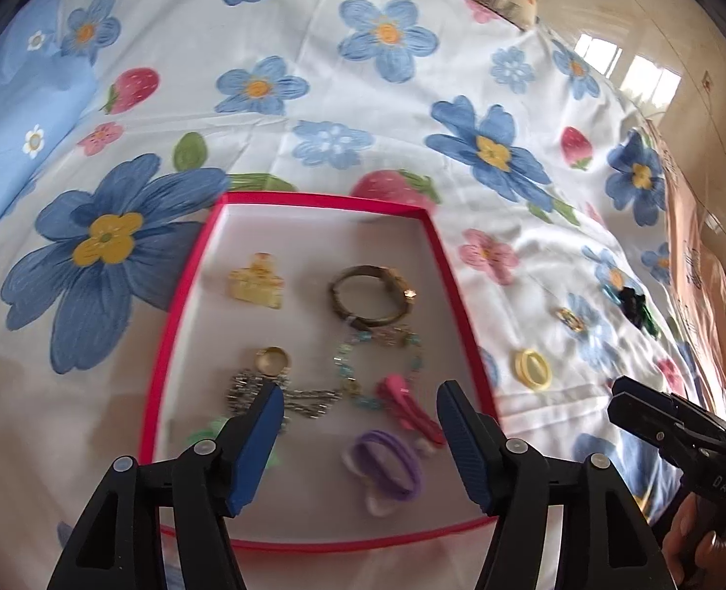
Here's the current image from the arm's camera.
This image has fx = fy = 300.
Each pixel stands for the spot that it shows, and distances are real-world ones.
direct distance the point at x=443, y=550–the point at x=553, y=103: 77.5 cm
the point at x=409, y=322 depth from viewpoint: 24.2 cm
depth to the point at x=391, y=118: 45.5 cm
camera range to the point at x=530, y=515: 4.5 cm
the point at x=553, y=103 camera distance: 48.1 cm
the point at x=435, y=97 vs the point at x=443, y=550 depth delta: 33.0 cm
